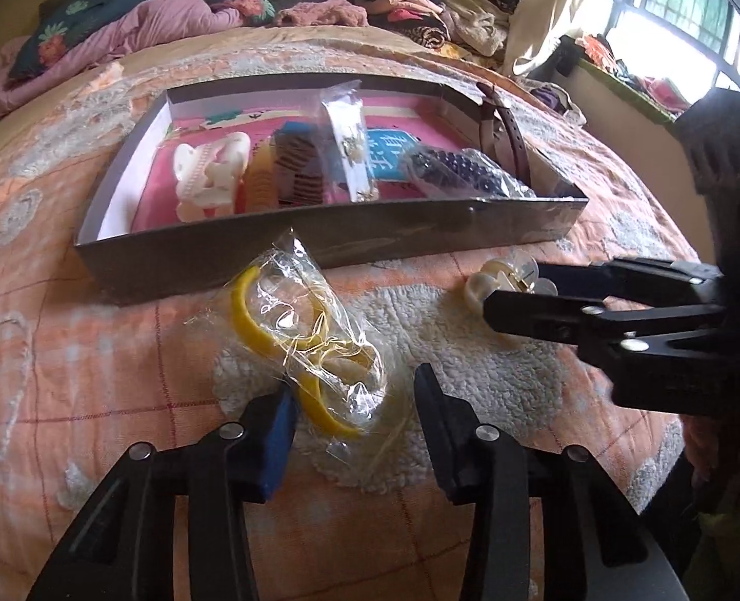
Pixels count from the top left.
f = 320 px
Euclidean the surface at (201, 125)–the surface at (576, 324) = 0.310 meters
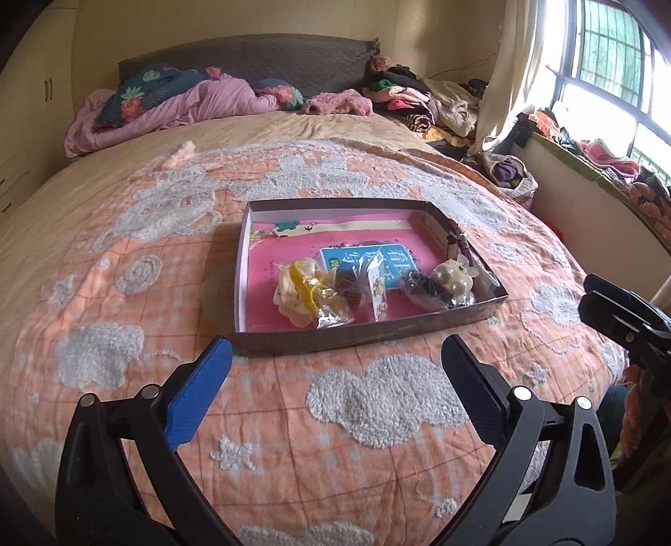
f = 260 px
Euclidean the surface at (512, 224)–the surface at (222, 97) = 1.435 meters
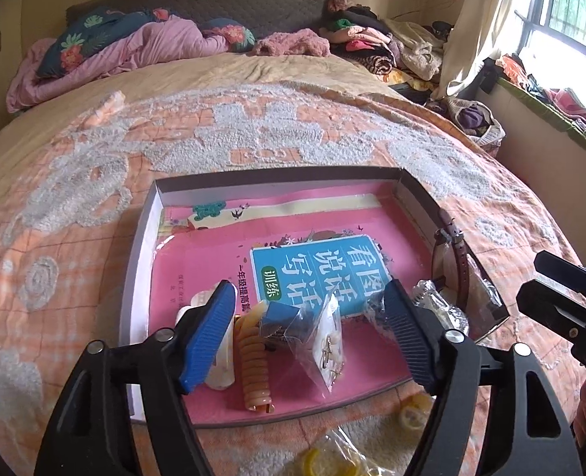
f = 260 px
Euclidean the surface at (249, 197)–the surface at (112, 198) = 0.183 meters
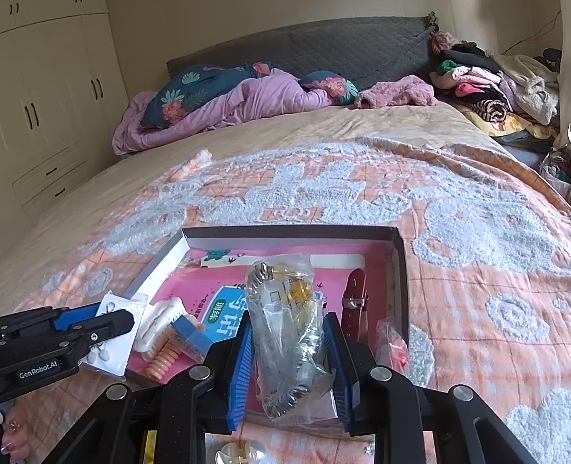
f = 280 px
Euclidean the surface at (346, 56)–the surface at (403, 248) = 1.866 meters
